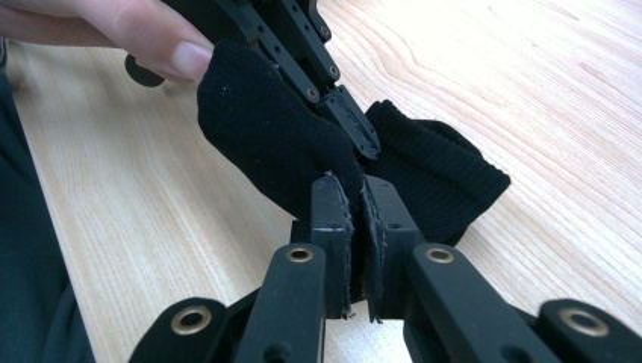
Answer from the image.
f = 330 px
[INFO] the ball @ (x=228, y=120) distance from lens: not in the image
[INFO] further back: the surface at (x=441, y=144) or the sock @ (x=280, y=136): the surface at (x=441, y=144)
